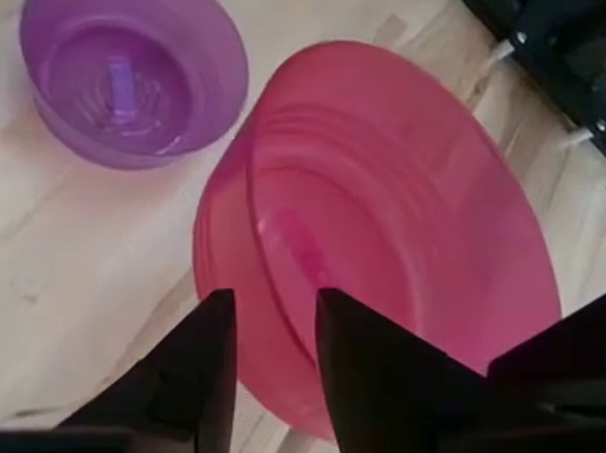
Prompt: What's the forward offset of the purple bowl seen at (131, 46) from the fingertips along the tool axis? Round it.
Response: That'd be 25 centimeters.

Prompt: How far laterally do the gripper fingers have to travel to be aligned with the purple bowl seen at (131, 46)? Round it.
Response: 7 centimeters to the left to line up with the purple bowl seen at (131, 46).

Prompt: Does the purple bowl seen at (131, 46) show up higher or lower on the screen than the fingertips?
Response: The purple bowl seen at (131, 46) is higher in the 2D image.

